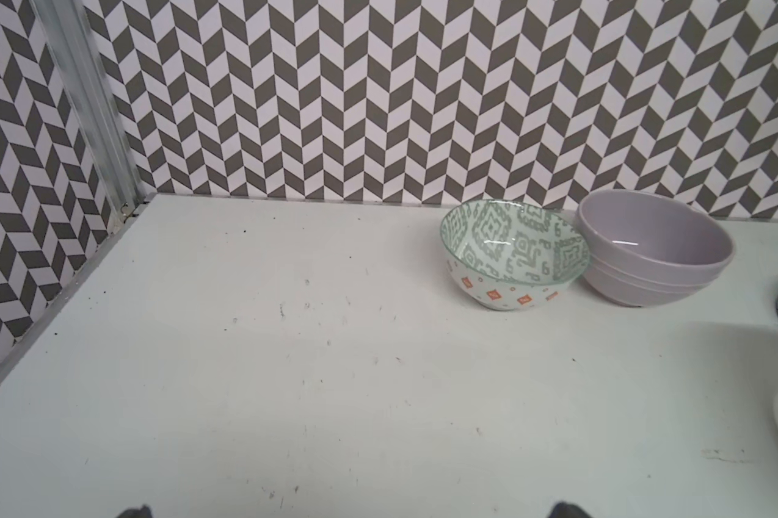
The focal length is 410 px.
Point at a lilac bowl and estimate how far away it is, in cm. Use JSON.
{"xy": [654, 245], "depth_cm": 39.8}
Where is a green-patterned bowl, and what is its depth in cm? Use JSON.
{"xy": [510, 255], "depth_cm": 39.7}
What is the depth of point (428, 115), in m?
0.461
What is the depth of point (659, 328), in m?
0.345
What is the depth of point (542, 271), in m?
0.371
